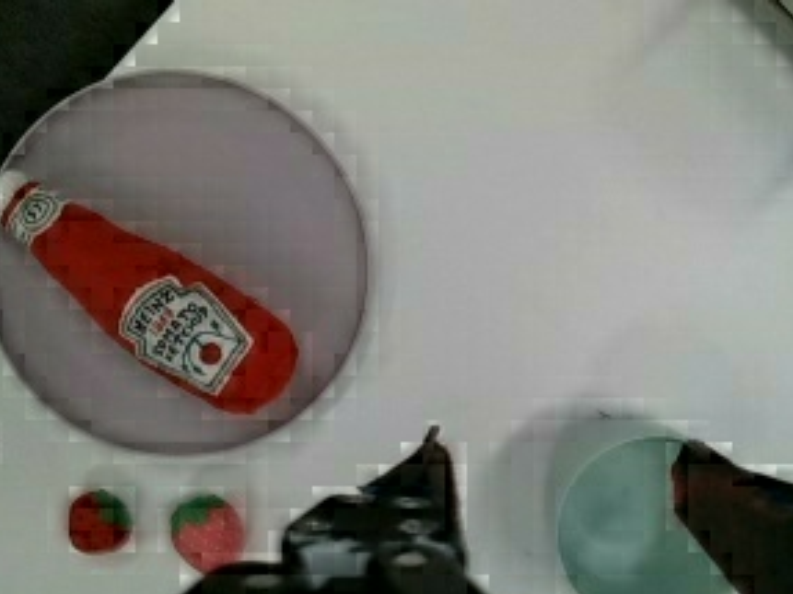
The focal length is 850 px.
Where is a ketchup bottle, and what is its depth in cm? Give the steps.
Pixel: (197, 330)
Edge pixels: (109, 332), (161, 246)
Apparent size = sqrt((161 - 109)^2 + (332 - 246)^2) = 100 px
True size: about 5.8 cm
Distance = focal length * true size / apparent size = 850 * 5.8 / 100 = 49.3 cm
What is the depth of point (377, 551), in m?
0.111
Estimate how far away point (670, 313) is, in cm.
58.0
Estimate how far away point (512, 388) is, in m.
0.576
